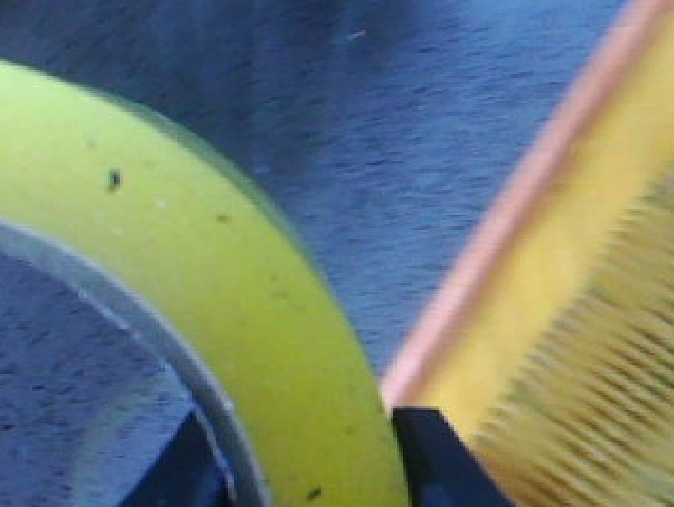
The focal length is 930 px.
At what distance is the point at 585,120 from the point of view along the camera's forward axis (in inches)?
10.32

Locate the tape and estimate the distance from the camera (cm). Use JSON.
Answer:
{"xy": [131, 253], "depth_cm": 8.1}

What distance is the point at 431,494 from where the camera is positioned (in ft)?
0.294

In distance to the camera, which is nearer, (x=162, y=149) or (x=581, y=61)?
(x=162, y=149)

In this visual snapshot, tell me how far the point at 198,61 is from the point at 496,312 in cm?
15.2

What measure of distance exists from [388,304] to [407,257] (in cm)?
1.9

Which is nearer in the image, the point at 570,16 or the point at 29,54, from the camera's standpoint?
the point at 29,54

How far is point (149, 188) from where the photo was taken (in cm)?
8.3

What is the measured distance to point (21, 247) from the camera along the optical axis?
0.081m

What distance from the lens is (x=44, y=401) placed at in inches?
13.00

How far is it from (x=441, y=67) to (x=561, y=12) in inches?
2.07

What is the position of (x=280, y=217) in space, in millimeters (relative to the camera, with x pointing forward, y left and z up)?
(94, 6, 4)

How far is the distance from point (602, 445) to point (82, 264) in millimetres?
255

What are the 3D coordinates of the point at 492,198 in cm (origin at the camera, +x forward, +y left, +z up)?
(34.4, -5.7, 2.0)

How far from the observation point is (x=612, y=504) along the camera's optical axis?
302 mm

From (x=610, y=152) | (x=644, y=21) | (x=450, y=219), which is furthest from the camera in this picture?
(x=450, y=219)

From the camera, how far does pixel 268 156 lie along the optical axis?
341mm

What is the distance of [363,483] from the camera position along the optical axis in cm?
8.6
